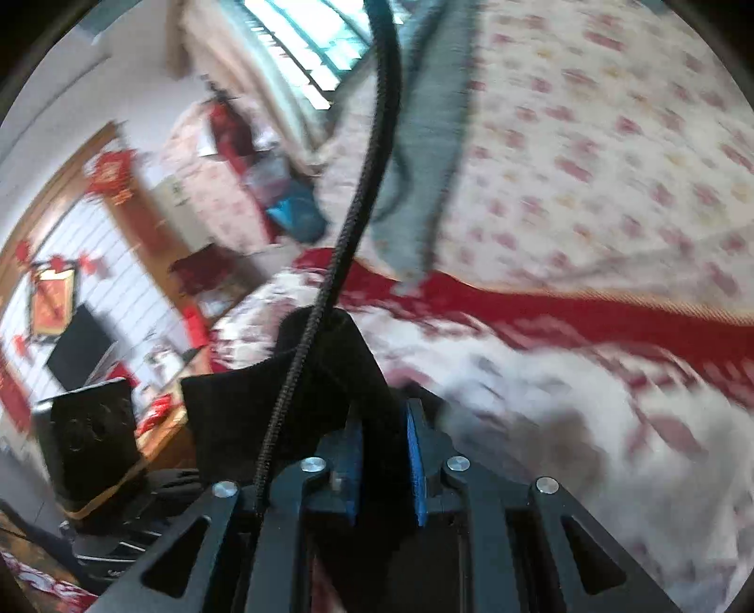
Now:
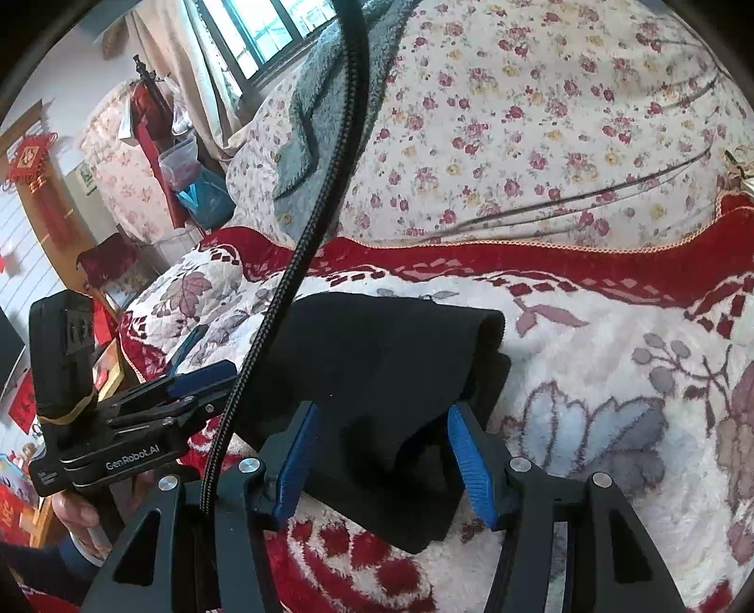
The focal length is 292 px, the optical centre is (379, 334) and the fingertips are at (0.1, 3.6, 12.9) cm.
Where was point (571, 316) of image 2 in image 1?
[690, 435]
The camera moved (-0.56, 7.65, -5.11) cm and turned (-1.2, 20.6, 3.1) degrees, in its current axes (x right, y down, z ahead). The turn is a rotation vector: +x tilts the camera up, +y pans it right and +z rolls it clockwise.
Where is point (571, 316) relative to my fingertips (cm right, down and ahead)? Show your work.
Same point in image 1: (690, 435)
Lens distortion: too large to triangulate
Depth ≈ 23.5 cm
Right of the camera ≈ 18.5 cm
Down from the camera ≈ -1.8 cm
Offset = (right, down, depth) - fingertips = (18.5, -1.8, 23.5) - (0.1, 3.6, 12.9) = (18.4, -5.4, 10.6) cm
Between the fingers? no
